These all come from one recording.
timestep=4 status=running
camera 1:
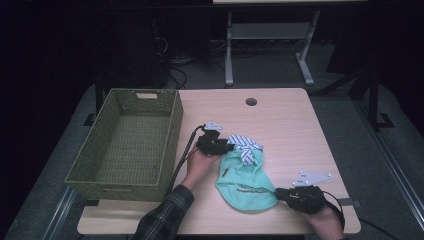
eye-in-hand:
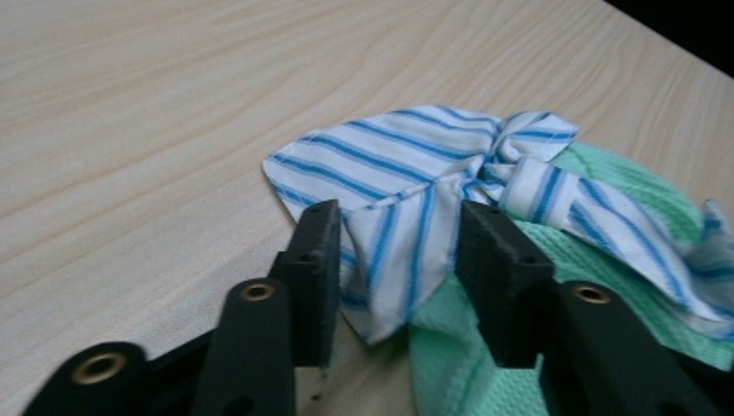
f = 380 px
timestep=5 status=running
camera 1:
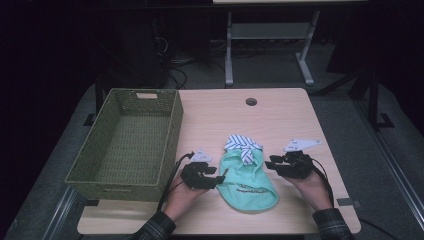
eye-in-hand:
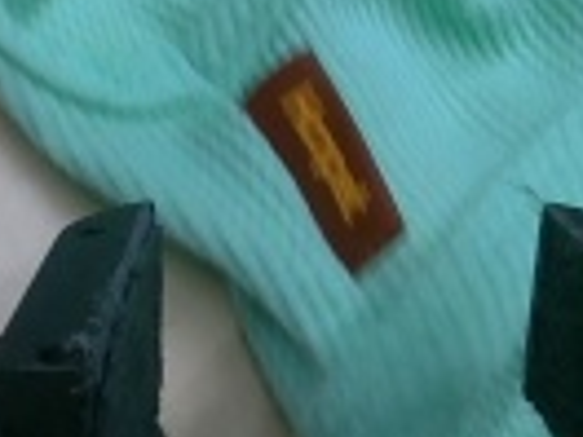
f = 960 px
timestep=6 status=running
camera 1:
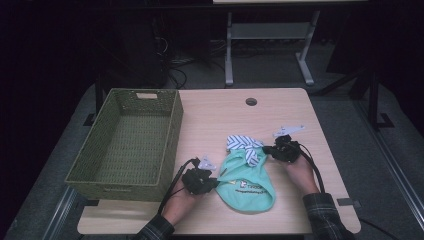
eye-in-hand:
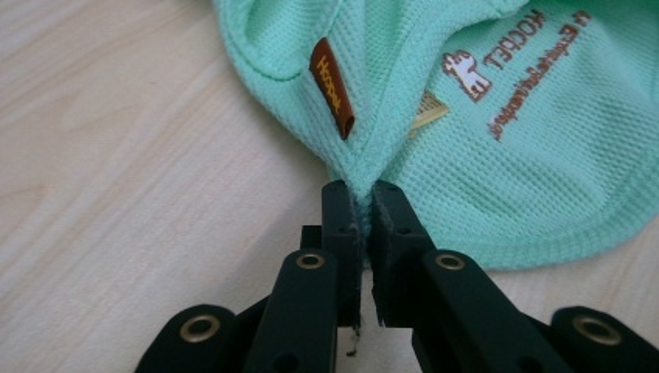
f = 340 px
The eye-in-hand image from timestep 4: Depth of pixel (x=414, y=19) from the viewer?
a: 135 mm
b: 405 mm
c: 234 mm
c
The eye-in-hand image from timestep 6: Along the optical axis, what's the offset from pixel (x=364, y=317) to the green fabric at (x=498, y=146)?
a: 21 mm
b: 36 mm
a
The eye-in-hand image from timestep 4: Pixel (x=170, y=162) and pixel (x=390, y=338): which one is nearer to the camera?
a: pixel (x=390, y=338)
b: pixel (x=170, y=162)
a
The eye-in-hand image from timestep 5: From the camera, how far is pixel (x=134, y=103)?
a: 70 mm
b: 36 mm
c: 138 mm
c
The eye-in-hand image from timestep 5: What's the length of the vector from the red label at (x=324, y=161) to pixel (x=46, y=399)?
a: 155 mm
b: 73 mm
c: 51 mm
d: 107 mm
b
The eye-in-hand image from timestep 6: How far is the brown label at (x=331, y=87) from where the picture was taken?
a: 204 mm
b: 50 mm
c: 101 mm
c
